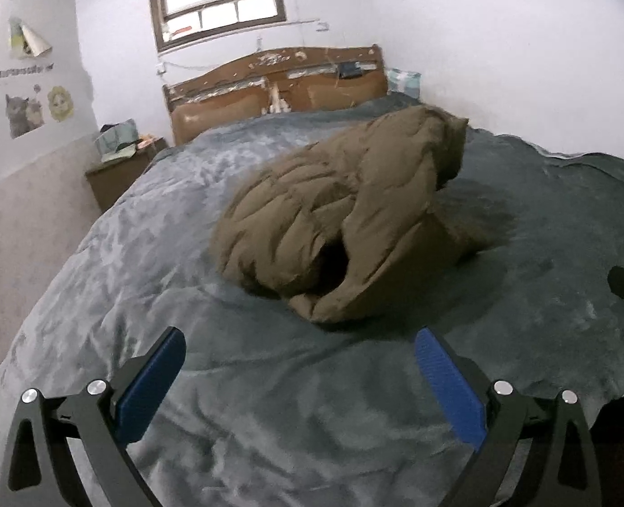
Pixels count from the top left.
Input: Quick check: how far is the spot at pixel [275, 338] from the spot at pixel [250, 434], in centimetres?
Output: 12.8 centimetres.
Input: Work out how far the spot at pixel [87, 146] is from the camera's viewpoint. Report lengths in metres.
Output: 1.613 metres.
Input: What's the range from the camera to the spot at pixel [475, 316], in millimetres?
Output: 326 millimetres.
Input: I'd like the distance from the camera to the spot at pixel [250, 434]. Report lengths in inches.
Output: 9.3 inches.
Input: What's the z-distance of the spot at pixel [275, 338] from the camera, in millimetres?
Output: 338 millimetres.
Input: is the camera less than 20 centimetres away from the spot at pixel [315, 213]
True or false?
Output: False.
